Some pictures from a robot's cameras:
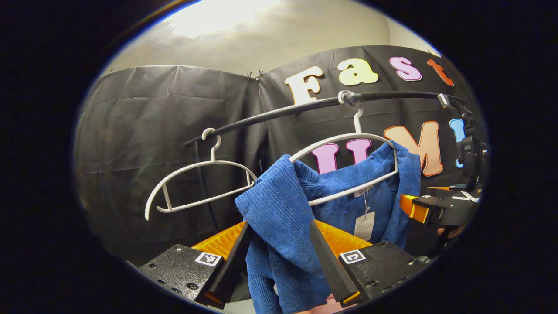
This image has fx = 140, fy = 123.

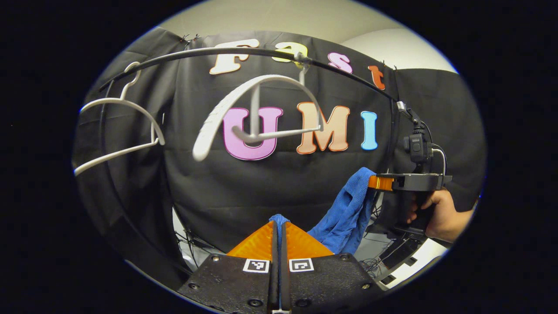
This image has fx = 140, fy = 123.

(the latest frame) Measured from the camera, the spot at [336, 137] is 66.6 centimetres away.
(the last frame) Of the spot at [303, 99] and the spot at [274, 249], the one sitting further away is the spot at [303, 99].
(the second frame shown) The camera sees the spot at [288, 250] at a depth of 8.2 centimetres.
